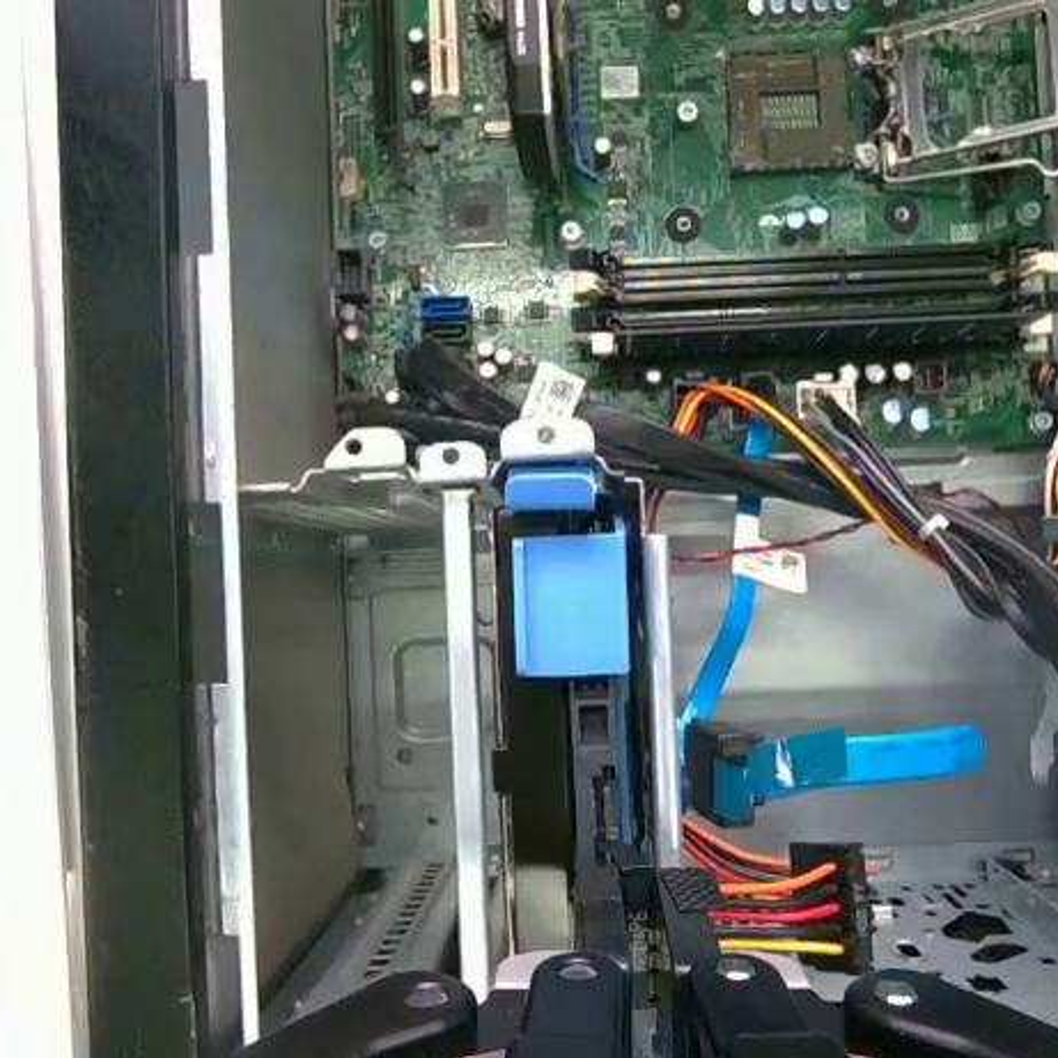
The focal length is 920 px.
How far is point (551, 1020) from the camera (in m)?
0.099
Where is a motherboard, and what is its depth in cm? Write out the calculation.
Pixel: (625, 193)
Edges: (336, 223), (1047, 223)
Size in pixels = 1047 - 336 = 711 px
Physical size ≈ 24.6 cm
Distance from the camera = focal length * physical size / size in pixels = 920 * 24.6 / 711 = 31.8 cm
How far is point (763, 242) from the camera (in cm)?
31.3
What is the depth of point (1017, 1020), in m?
0.103
